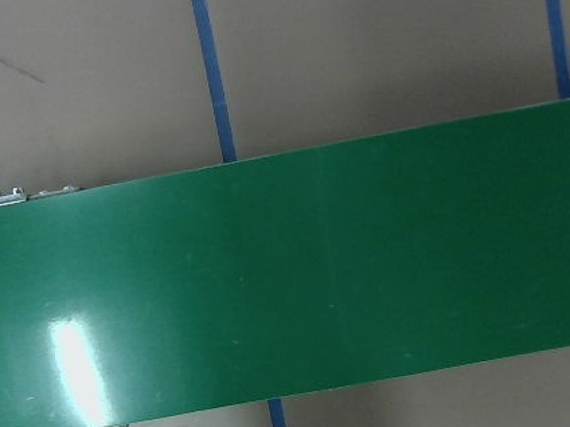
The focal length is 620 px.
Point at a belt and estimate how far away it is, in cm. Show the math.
Pixel: (296, 277)
Edges: (262, 158), (303, 392)
Span in the image = sqrt((303 - 262)^2 + (392 - 158)^2) = 238 px
Actual span: about 14.8 cm
Depth = focal length * actual span / span in the image = 620 * 14.8 / 238 = 38.6 cm
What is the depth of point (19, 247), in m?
0.388
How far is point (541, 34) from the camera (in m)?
0.437
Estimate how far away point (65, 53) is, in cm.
44.4
